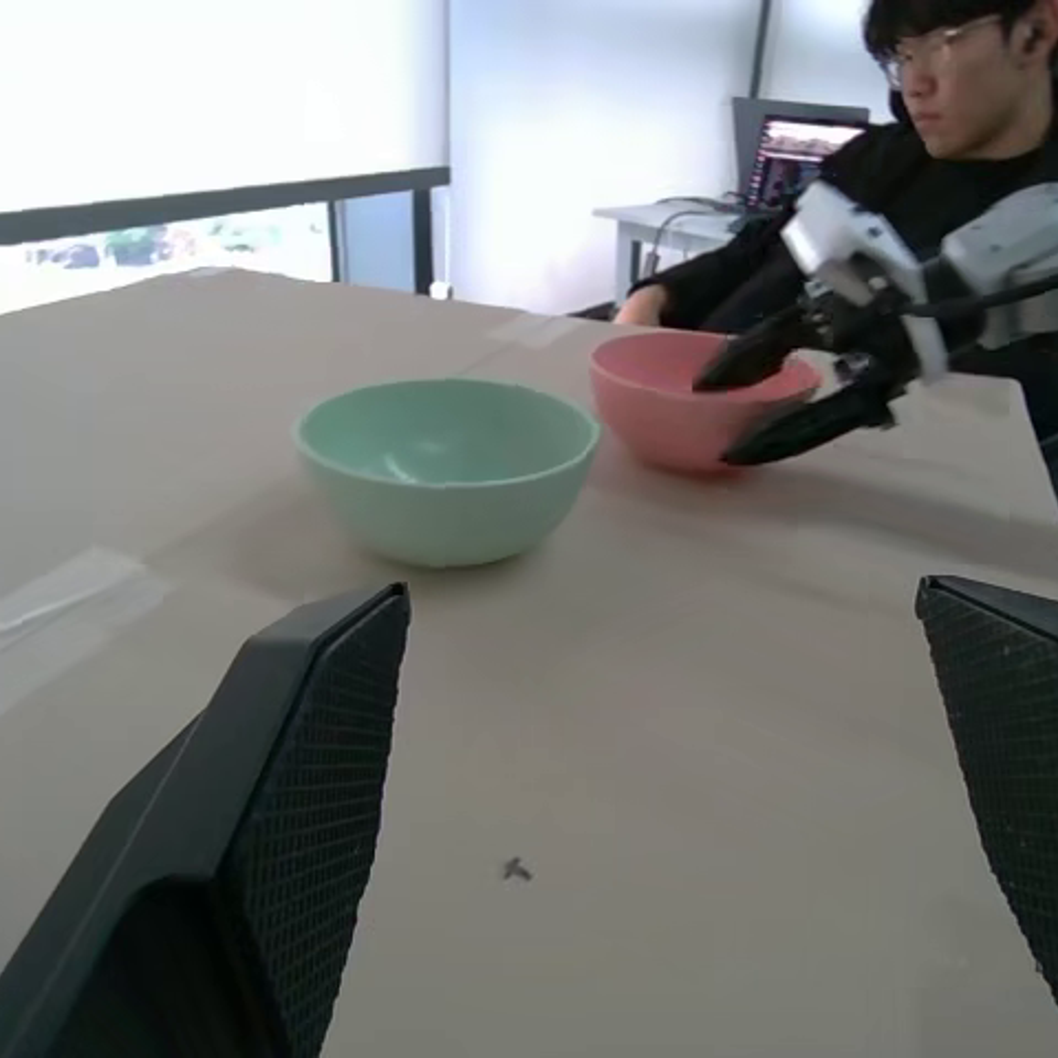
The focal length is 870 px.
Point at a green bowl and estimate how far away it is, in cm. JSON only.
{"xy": [486, 463], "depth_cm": 46.0}
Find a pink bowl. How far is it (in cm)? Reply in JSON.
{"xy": [706, 424], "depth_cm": 46.1}
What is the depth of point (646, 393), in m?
0.463
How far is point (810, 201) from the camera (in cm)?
42.6
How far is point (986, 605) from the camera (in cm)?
9.0
